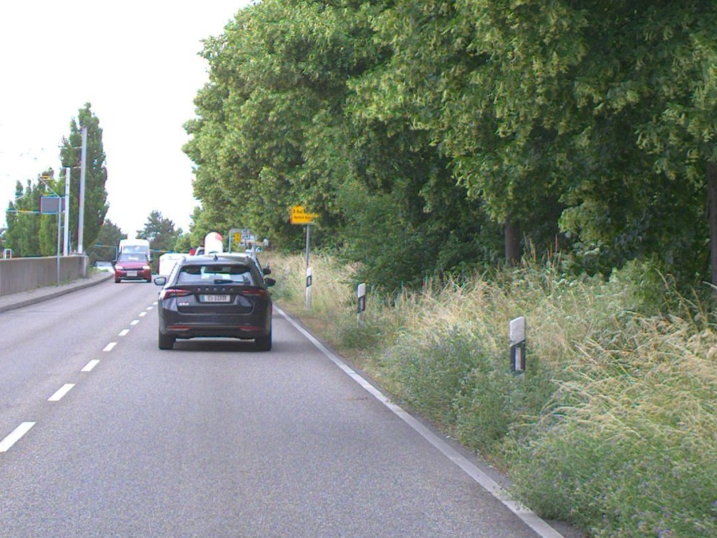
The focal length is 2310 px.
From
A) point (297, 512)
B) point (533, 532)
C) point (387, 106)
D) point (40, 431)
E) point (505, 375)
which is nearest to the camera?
point (533, 532)

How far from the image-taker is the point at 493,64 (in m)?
20.0

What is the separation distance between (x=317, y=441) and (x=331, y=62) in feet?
51.1

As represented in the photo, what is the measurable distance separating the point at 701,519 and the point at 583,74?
6.96 meters

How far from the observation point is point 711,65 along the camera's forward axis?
1673 centimetres

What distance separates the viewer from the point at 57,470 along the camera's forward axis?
16.0 m

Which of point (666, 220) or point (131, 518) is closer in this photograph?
point (131, 518)

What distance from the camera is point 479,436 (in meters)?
18.2

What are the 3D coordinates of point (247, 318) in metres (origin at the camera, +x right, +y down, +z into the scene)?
(-1.65, 0.73, 34.30)

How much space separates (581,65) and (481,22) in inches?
51.5

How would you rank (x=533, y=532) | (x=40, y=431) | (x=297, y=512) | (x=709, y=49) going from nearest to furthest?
1. (x=533, y=532)
2. (x=297, y=512)
3. (x=709, y=49)
4. (x=40, y=431)

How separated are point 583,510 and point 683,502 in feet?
6.94

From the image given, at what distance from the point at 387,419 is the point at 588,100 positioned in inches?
181

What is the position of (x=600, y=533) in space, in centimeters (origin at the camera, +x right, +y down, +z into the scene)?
(129, 141, 1245)

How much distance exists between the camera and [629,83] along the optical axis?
1754cm

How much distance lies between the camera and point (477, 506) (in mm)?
14000

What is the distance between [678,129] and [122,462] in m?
4.72

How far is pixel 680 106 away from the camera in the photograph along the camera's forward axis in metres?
17.1

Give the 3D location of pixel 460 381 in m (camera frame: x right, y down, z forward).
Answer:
(0.87, 0.95, 19.71)

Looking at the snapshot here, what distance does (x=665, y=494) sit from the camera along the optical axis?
10564 millimetres

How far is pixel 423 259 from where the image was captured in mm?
43226

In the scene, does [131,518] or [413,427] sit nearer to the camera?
[131,518]

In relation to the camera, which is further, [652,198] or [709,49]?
[652,198]
